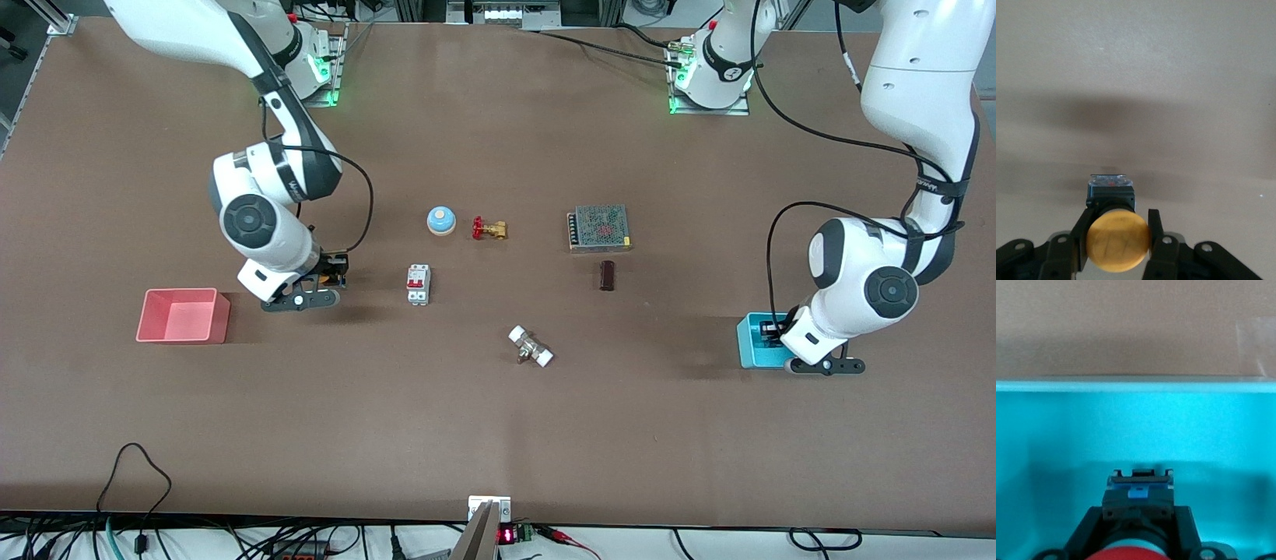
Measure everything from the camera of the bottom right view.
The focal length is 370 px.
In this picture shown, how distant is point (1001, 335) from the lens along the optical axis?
18.6 cm

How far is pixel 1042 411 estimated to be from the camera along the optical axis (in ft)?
0.63

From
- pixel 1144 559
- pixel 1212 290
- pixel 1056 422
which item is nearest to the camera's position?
pixel 1144 559

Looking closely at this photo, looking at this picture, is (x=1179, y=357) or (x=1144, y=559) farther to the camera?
(x=1179, y=357)

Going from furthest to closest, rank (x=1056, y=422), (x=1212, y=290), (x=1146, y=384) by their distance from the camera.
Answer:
(x=1056, y=422) > (x=1212, y=290) > (x=1146, y=384)

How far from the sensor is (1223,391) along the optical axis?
0.14 m

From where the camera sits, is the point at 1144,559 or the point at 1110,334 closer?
the point at 1144,559

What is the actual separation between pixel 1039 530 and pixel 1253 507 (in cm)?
11.4

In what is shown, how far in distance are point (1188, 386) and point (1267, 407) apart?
2.25 inches

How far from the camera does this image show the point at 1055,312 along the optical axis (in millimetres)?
180

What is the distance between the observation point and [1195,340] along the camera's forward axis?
0.571 ft

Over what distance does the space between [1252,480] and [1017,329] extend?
141 millimetres

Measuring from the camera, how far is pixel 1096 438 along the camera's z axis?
192 millimetres

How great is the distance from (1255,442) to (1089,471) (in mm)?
87

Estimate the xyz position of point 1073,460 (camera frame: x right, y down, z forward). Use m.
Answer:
(-0.032, 0.021, 0.196)

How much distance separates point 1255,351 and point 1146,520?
9.6 cm

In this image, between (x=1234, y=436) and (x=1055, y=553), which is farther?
(x=1234, y=436)

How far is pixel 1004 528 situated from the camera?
0.588 ft

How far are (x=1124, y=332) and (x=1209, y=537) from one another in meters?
0.12

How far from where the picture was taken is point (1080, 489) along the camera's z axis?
0.20 m

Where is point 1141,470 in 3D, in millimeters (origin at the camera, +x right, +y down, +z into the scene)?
(3, 23, 171)

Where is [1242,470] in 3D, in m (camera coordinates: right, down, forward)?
(0.054, 0.026, 0.185)

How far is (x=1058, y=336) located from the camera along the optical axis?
0.598 ft
